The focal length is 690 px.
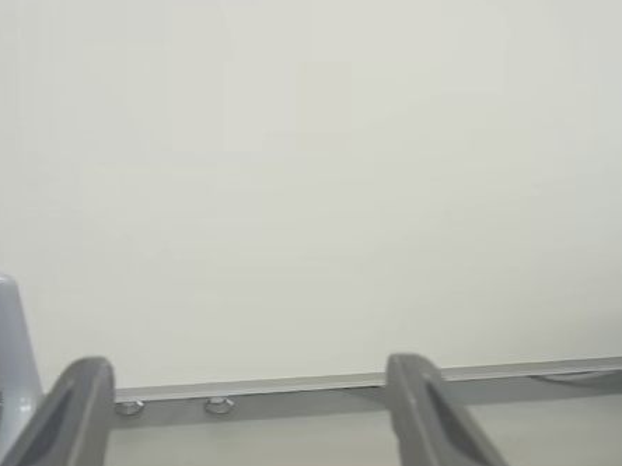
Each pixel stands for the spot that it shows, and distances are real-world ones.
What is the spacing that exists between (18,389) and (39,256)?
17.1 cm

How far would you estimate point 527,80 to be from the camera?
731 mm

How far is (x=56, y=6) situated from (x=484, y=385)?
0.73 metres

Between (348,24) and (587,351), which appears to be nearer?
(348,24)

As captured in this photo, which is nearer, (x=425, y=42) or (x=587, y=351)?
(x=425, y=42)

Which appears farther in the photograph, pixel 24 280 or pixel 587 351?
pixel 587 351

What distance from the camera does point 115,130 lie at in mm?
672

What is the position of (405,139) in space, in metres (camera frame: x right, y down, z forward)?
(0.096, -0.094, 0.733)

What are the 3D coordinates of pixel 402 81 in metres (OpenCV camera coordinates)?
(0.089, -0.146, 0.707)

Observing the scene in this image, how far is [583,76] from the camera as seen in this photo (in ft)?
2.43

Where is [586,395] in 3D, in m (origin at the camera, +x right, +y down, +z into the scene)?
(0.390, 0.232, 0.972)

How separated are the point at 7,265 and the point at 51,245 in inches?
2.08

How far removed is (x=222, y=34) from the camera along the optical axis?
654 mm

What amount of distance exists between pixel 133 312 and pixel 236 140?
229 millimetres

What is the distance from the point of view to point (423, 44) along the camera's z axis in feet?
2.28

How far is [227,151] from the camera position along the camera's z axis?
27.62 inches

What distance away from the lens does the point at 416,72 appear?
27.73 inches

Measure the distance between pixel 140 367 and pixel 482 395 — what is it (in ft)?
1.57

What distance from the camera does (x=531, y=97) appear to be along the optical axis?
74.0 centimetres

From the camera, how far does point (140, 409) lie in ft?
2.93

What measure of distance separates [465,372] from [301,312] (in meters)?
0.24
